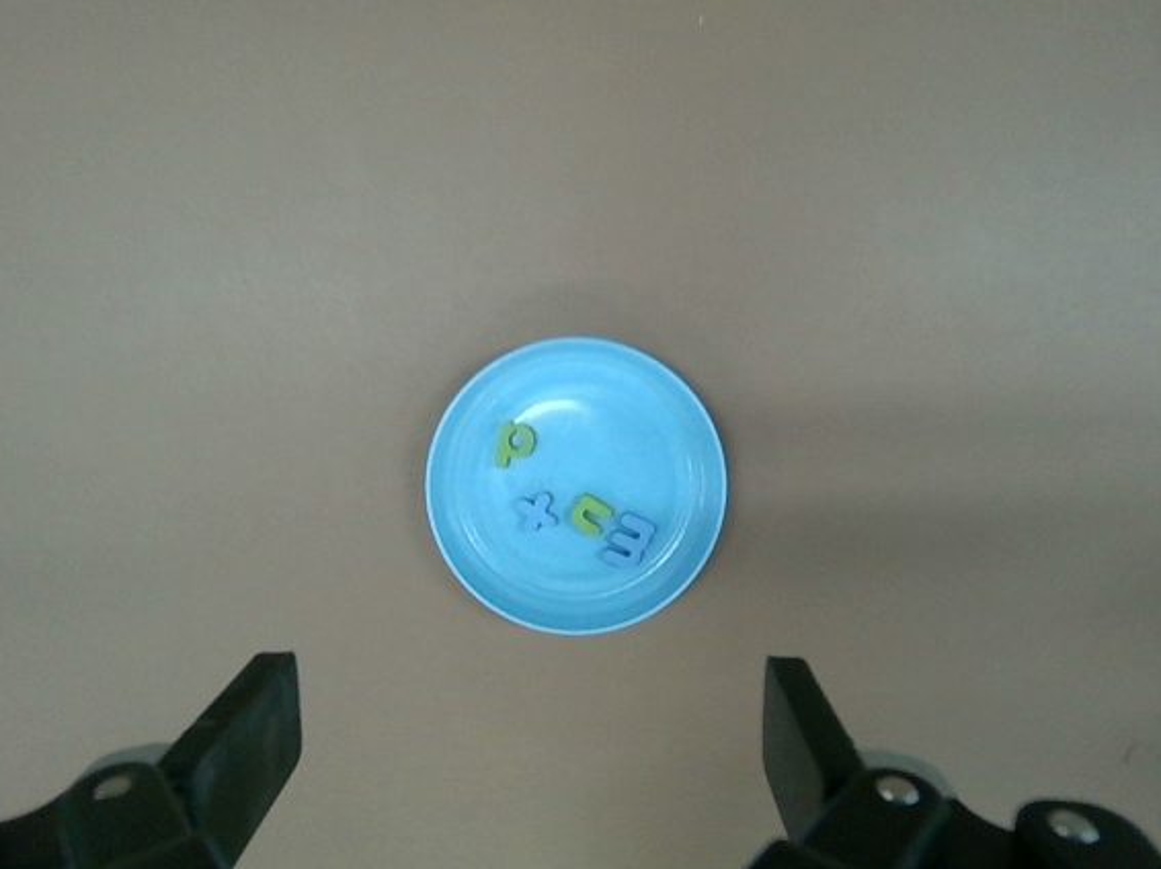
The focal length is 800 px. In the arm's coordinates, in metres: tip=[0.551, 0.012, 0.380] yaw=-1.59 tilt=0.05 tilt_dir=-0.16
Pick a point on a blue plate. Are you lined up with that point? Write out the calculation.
Blue plate: at (577, 460)
Going straight down, the gripper lands at: (563, 471)
Offset right in the picture ≈ 0.010 m
Offset up in the picture ≈ 0.008 m
Picture right, in the arm's axes = (cos(yaw), sin(yaw)) = (cos(-1.59), sin(-1.59)) = (-0.019, -1.000)
Picture up, in the arm's axes = (-sin(yaw), cos(yaw)) = (1.000, -0.019)
Move = offset right * picture right + offset up * picture up = 0.010 * (-0.019, -1.000) + 0.008 * (1.000, -0.019) = (0.008, -0.010) m
New position = tip + move = (0.551, 0.012) + (0.008, -0.010) = (0.559, 0.002) m
Length of the move = sqrt(0.008^2 + (-0.010)^2) = 0.013 m
Lined up (within 0.02 m)? 0.013 < 0.02, so yes
